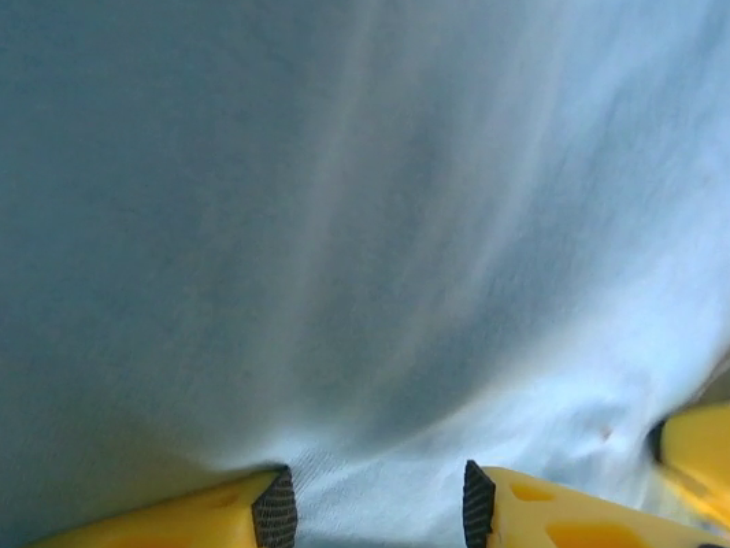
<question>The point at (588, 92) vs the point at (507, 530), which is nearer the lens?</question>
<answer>point at (507, 530)</answer>
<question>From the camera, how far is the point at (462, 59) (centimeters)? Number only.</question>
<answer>7.5</answer>
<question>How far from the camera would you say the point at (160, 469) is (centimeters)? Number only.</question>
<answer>7.3</answer>
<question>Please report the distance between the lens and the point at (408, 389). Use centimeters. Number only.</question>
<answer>9.6</answer>
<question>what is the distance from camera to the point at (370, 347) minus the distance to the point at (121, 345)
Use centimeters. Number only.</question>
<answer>2.4</answer>
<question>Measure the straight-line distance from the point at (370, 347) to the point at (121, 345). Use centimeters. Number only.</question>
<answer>3.9</answer>
